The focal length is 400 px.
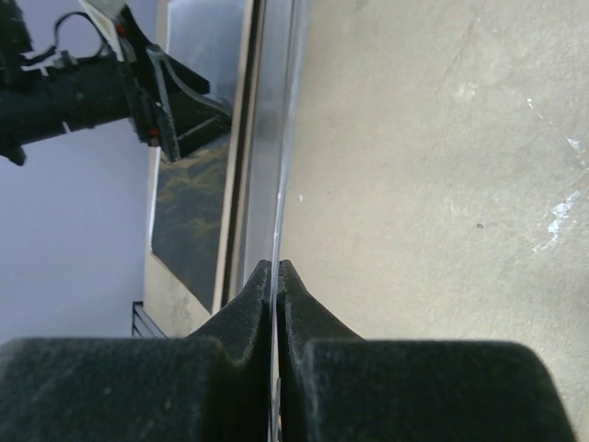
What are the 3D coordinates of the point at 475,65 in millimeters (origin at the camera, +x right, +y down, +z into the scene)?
(90, -78, 203)

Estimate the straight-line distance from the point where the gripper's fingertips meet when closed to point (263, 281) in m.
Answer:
0.032

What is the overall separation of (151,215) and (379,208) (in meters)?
0.527

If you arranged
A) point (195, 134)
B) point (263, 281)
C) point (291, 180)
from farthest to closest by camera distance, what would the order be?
point (195, 134) → point (291, 180) → point (263, 281)

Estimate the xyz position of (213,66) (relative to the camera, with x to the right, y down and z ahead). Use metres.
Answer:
(-0.098, -0.184, 0.476)

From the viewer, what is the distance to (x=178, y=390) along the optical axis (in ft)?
0.103

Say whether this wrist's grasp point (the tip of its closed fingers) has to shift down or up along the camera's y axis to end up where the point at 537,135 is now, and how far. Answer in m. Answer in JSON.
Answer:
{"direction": "up", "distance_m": 0.055}

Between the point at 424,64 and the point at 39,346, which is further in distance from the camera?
the point at 424,64

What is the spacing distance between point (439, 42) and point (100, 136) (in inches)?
25.29

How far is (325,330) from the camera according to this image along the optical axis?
3.27 inches

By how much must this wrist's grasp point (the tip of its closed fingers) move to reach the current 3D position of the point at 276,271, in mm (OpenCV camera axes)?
(2, -2, -20)

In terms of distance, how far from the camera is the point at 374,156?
0.259m

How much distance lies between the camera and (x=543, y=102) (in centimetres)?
17.7

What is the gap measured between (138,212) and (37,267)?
194 millimetres

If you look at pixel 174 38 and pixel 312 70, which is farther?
pixel 174 38

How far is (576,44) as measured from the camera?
0.167 m

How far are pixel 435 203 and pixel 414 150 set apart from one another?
0.113 ft

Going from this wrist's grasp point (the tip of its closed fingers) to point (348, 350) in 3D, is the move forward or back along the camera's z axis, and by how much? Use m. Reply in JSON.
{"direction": "back", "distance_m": 0.115}

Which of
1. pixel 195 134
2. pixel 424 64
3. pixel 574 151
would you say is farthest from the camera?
pixel 195 134

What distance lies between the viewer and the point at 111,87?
0.323 metres

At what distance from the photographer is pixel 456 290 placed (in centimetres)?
20.9

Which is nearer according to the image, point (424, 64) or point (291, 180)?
point (424, 64)

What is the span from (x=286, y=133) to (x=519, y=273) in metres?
0.218

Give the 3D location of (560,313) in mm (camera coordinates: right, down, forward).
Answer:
(111, 39, 169)

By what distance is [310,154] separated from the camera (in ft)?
1.036

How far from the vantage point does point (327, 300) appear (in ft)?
0.966

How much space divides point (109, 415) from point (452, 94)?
0.732 feet
